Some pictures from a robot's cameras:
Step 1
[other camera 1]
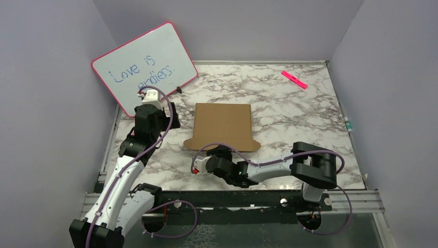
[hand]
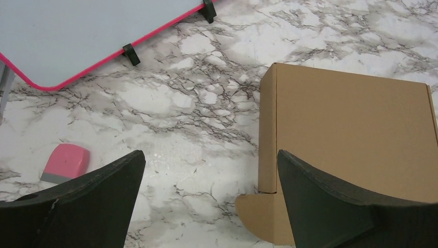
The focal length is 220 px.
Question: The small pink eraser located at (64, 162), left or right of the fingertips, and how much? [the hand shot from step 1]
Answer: Left: 197 mm.

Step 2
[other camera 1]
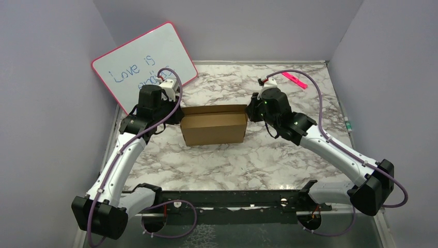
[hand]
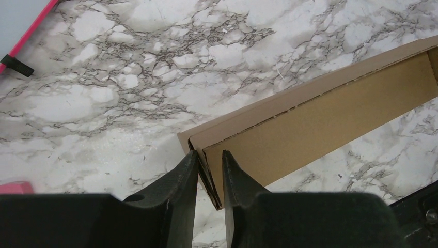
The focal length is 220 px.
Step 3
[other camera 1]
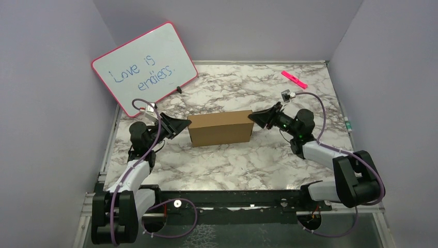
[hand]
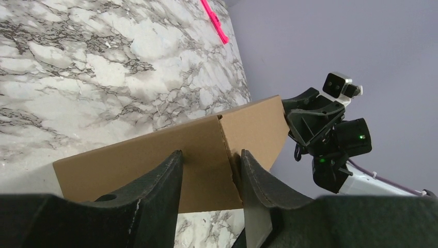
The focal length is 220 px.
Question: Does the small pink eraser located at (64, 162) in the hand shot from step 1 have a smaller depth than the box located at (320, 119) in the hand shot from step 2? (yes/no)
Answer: No.

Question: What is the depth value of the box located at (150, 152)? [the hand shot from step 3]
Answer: Approx. 160 mm.

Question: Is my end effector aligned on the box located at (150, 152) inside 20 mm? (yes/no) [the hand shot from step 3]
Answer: No.

